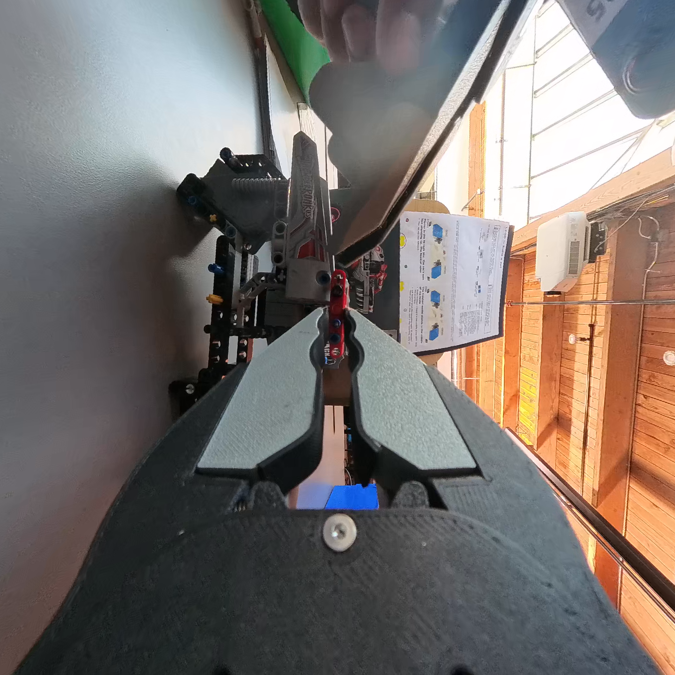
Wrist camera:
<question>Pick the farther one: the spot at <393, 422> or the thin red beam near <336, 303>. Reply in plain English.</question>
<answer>Of the spot at <393, 422> and the thin red beam near <336, 303>, the more distant from the viewpoint is the thin red beam near <336, 303>.</answer>
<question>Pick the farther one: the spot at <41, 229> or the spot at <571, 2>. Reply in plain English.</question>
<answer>Of the spot at <41, 229> and the spot at <571, 2>, the more distant from the viewpoint is the spot at <571, 2>.</answer>
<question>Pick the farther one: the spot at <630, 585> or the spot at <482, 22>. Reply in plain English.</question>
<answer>Of the spot at <630, 585> and the spot at <482, 22>, the more distant from the viewpoint is the spot at <630, 585>.</answer>
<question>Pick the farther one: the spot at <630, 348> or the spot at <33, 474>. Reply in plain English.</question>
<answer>Of the spot at <630, 348> and the spot at <33, 474>, the more distant from the viewpoint is the spot at <630, 348>.</answer>
